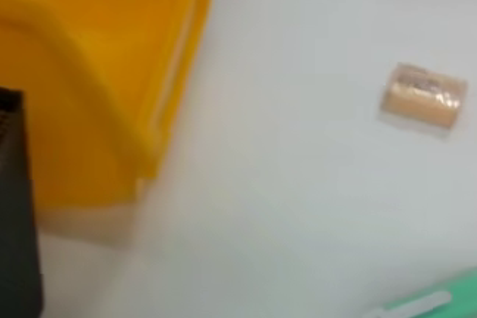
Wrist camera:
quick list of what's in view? yellow bin-like object, small tan wrapped item, green item, black object
the tan eraser at (424, 96), width
(in inches) 1.3
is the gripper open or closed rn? Can't tell from this view, since the jaws aren't clearly visible.
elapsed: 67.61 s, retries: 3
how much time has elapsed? 67.61 s have elapsed.
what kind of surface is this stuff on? It's all on a plain white or light grey surface.
